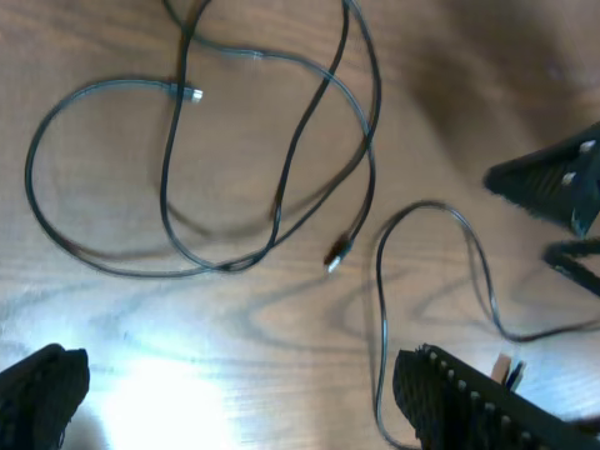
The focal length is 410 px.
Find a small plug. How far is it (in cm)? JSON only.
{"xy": [343, 245], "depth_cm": 38.9}
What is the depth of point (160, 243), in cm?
33.6
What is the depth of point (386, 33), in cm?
39.3
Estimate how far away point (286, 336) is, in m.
0.377
